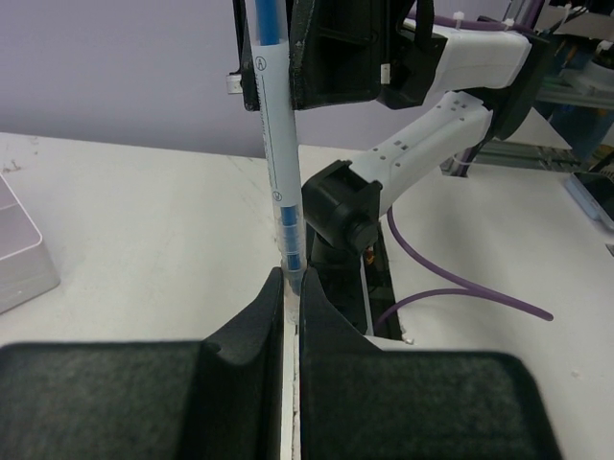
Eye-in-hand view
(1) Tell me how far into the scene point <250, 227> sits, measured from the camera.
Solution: Around 54.1 centimetres.
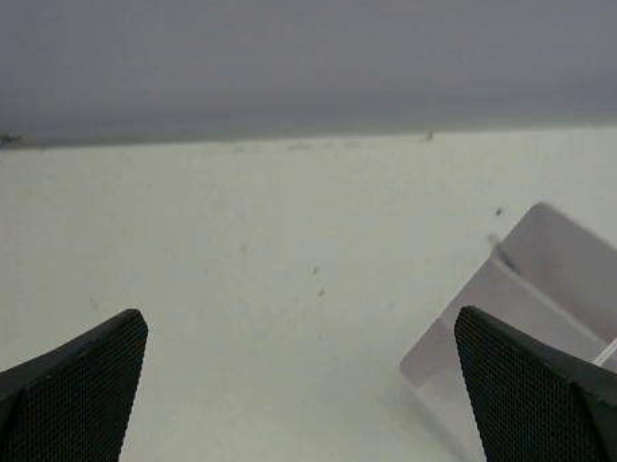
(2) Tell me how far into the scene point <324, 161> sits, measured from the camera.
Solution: Around 61.8 centimetres.
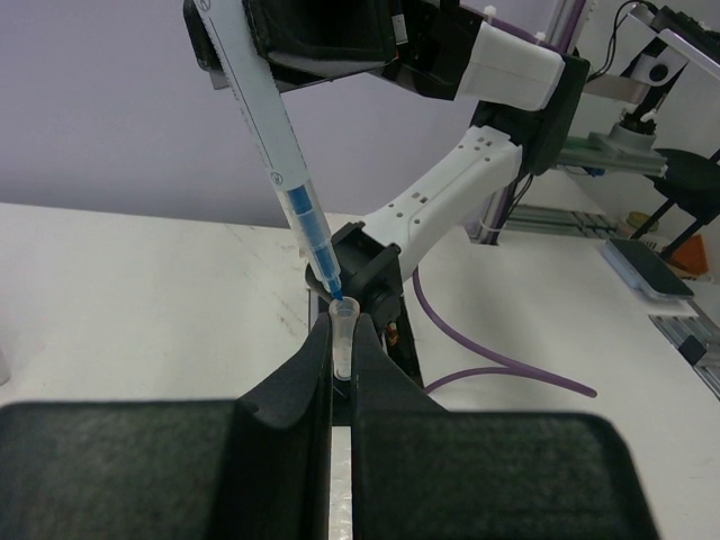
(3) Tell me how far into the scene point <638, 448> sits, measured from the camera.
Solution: Around 46.4 centimetres.
